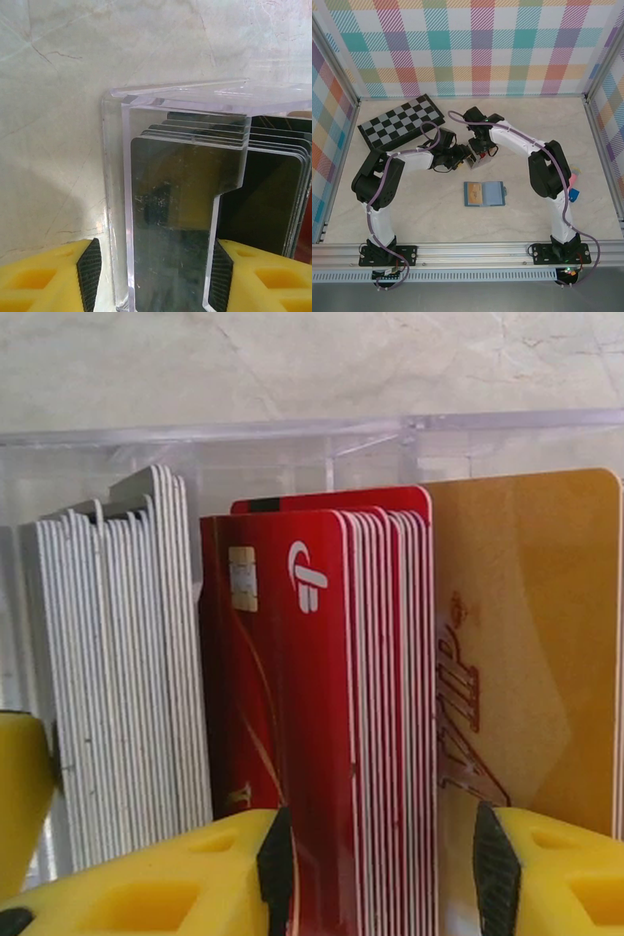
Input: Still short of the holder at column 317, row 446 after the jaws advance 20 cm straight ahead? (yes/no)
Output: No
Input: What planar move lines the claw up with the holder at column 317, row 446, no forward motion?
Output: Left by 1.5 cm and up by 4.2 cm
